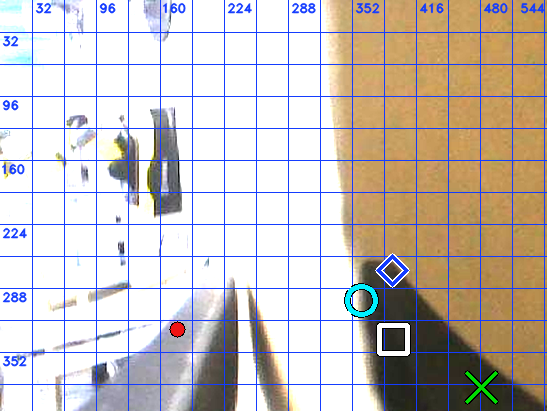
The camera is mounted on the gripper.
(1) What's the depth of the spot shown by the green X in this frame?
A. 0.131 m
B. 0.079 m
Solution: B
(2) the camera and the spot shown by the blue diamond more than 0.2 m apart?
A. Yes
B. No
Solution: B
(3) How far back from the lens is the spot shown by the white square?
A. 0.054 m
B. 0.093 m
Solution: B
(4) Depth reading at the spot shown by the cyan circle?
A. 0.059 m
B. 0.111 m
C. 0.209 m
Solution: B
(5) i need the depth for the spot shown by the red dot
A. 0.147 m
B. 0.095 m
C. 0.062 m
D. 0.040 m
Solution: B
